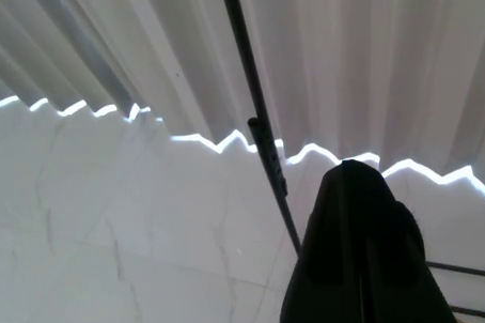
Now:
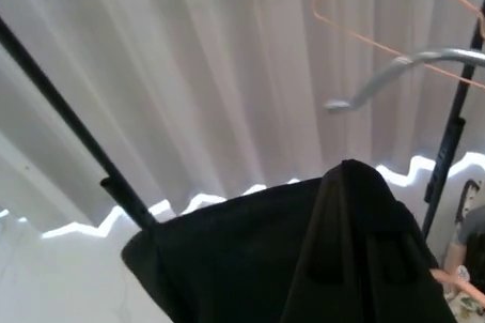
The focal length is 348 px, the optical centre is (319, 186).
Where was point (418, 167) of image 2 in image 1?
out of view
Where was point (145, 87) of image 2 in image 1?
[302, 25]
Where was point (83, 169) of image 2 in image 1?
[220, 90]
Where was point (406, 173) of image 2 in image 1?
out of view
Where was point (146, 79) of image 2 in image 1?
[306, 18]
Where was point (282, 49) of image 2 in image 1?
[460, 19]
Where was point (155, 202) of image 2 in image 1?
hidden
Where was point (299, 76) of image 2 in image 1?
[466, 54]
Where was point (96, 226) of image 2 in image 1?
[216, 142]
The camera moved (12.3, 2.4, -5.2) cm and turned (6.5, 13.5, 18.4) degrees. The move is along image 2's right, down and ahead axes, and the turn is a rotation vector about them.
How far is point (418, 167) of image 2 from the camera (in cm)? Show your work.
Same point in image 1: out of view, so can't triangulate
Depth ≈ 157.3 cm
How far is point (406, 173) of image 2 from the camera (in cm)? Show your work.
Same point in image 1: out of view, so can't triangulate
Depth ≈ 154.6 cm
